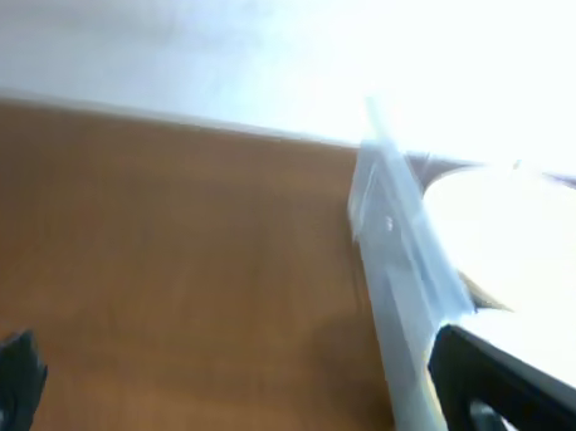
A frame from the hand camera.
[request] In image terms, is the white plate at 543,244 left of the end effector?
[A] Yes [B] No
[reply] B
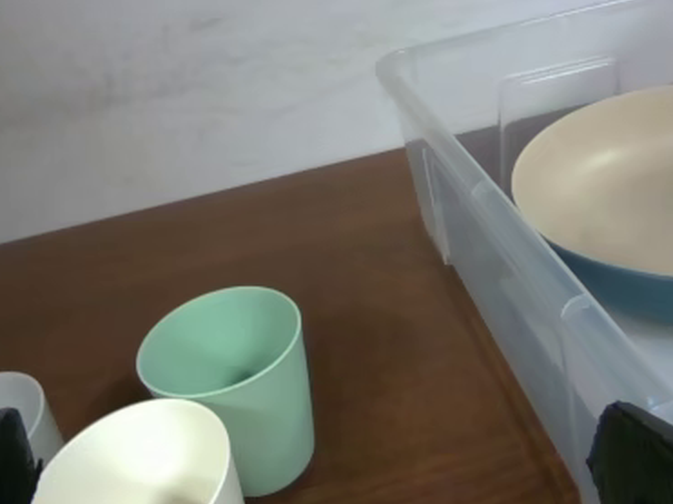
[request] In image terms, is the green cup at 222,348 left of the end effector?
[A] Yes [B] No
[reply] A
